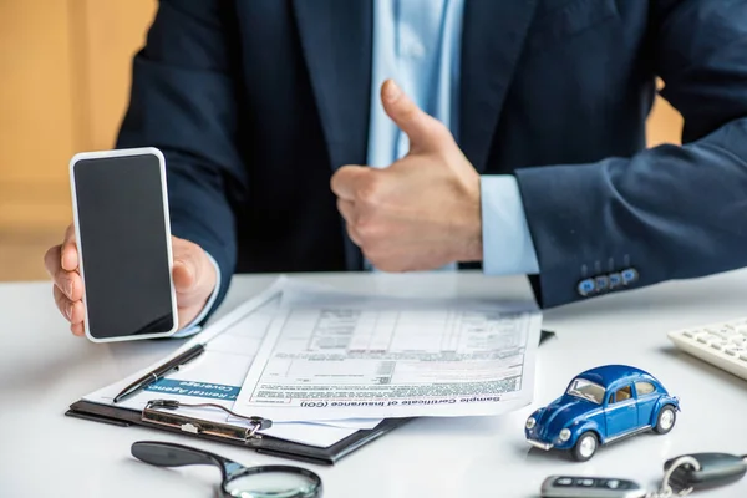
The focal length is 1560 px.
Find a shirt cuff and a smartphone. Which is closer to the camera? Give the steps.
Shirt cuff: at (506, 228), depth ≈ 134.1 cm
Smartphone: at (125, 244), depth ≈ 118.4 cm
Comparison: 118.4 < 134.1
Answer: smartphone
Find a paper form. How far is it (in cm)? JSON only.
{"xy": [391, 359], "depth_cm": 119.5}
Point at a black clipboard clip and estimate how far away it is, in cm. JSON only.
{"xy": [199, 425], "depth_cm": 107.1}
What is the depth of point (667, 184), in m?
1.35
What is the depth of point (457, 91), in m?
1.59
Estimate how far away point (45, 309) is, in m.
1.39
